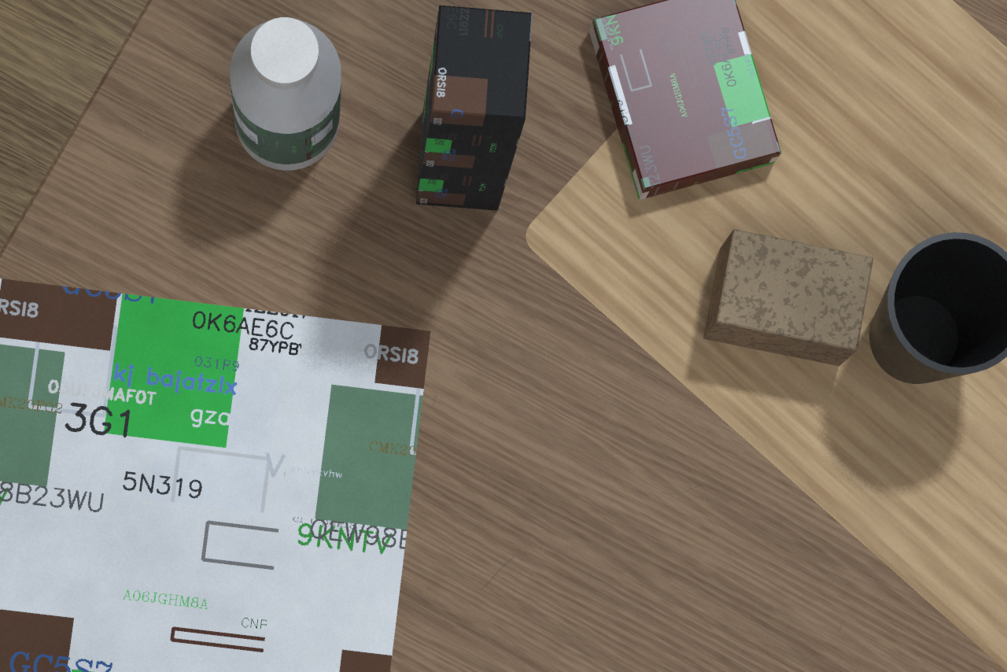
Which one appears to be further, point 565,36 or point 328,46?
point 565,36

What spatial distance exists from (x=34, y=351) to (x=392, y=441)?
177mm

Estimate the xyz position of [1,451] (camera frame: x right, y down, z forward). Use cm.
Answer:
(-23.9, 5.5, 154.3)

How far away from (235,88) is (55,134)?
78.0 centimetres

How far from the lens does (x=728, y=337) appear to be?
1.55 meters

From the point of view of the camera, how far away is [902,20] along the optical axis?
1601 mm

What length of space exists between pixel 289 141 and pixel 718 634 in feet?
1.02

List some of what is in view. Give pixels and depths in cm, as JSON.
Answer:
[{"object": "cup", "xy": [943, 310], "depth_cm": 157.6}, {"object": "bottle", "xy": [285, 93], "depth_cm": 145.2}]

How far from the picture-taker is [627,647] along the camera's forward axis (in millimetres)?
1547

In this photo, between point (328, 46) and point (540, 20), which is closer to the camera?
point (328, 46)

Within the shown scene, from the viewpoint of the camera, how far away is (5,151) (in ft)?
7.30

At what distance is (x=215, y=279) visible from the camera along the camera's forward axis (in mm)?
1561

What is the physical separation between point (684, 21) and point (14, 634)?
0.43 m

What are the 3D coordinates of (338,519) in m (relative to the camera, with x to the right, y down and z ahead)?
(-0.079, 0.088, 1.547)

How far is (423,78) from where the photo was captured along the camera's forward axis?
62.29 inches

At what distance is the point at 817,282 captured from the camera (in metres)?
1.52

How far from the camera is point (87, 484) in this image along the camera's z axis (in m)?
1.54
